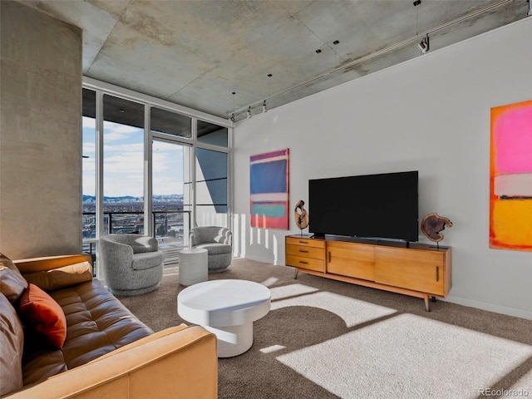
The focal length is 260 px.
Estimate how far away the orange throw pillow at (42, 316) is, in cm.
141.7
